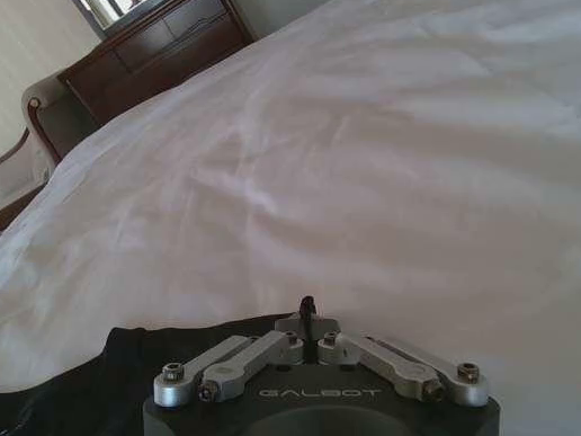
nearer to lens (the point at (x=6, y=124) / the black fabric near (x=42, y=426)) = The black fabric near (x=42, y=426).
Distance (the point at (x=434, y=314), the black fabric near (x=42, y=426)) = 0.28m.
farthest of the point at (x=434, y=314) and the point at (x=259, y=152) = The point at (x=259, y=152).
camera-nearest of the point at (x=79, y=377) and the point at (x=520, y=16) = The point at (x=79, y=377).
